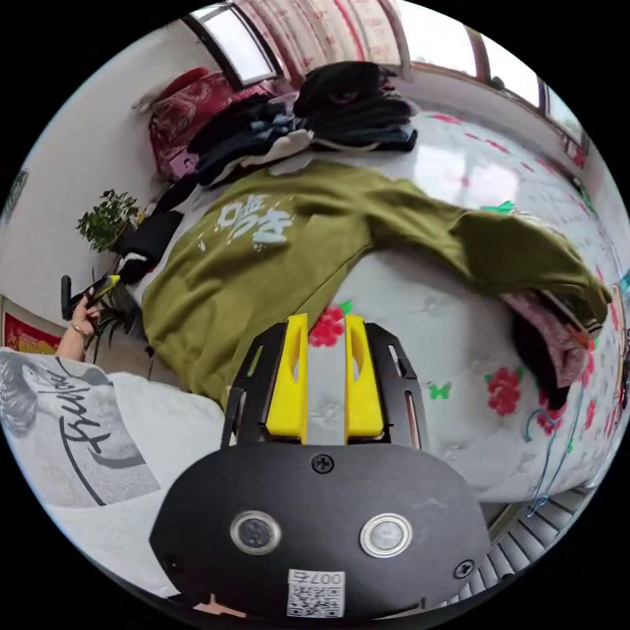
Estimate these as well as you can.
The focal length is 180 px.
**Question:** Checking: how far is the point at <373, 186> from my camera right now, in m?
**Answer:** 0.357 m

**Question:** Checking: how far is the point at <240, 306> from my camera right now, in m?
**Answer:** 0.327 m

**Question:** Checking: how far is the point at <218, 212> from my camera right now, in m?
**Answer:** 0.460 m

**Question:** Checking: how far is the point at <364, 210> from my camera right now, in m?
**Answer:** 0.320 m

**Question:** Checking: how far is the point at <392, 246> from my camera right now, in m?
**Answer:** 0.310 m

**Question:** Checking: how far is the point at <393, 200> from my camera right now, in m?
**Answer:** 0.306 m

